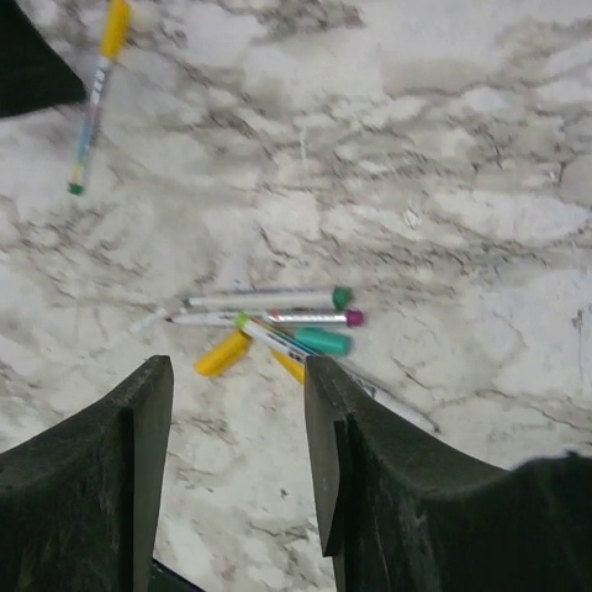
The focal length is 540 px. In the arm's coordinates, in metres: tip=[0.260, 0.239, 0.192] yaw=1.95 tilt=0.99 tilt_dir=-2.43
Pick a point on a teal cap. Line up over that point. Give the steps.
Teal cap: at (327, 342)
Going straight down, the gripper lands at: (385, 340)
Offset right in the picture ≈ -0.032 m
Offset up in the picture ≈ -0.001 m
Picture right, in the arm's axes = (cos(yaw), sin(yaw)) = (cos(1.95), sin(1.95)) = (-0.370, 0.929)
Picture up, in the arm's axes = (-sin(yaw), cos(yaw)) = (-0.929, -0.370)
Move = offset right × picture right + offset up × picture up = -0.032 × (-0.370, 0.929) + (-0.001) × (-0.929, -0.370) = (0.013, -0.029) m
New position = tip + move = (0.260, 0.239) + (0.013, -0.029) = (0.273, 0.210) m
Distance to move = √(0.013² + (-0.029)²) = 0.032 m
Lined up before the move (within 0.02 m)? 0.032 ≥ 0.02, so no
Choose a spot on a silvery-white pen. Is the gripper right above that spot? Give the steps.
Silvery-white pen: at (349, 317)
Going straight down, the gripper lands at: (385, 340)
Offset right in the picture ≈ -0.018 m
Offset up in the picture ≈ 0.014 m
Picture right, in the arm's axes = (cos(yaw), sin(yaw)) = (cos(1.95), sin(1.95)) = (-0.370, 0.929)
Picture up, in the arm's axes = (-sin(yaw), cos(yaw)) = (-0.929, -0.370)
Move = offset right × picture right + offset up × picture up = -0.018 × (-0.370, 0.929) + 0.014 × (-0.929, -0.370) = (-0.006, -0.022) m
New position = tip + move = (0.260, 0.239) + (-0.006, -0.022) = (0.254, 0.217) m
Distance to move = √((-0.006)² + (-0.022)²) = 0.023 m
Lined up (within 0.02 m)? 0.023 ≥ 0.02, so no
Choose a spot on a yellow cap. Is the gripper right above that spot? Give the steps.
Yellow cap: at (109, 37)
Going straight down, the gripper lands at: (385, 340)
Offset right in the picture ≈ -0.185 m
Offset up in the picture ≈ 0.211 m
Picture right, in the arm's axes = (cos(yaw), sin(yaw)) = (cos(1.95), sin(1.95)) = (-0.370, 0.929)
Picture up, in the arm's axes = (-sin(yaw), cos(yaw)) = (-0.929, -0.370)
Move = offset right × picture right + offset up × picture up = -0.185 × (-0.370, 0.929) + 0.211 × (-0.929, -0.370) = (-0.128, -0.250) m
New position = tip + move = (0.260, 0.239) + (-0.128, -0.250) = (0.132, -0.011) m
Distance to move = √((-0.128)² + (-0.250)²) = 0.281 m
Lined up (within 0.02 m)? 0.281 ≥ 0.02, so no
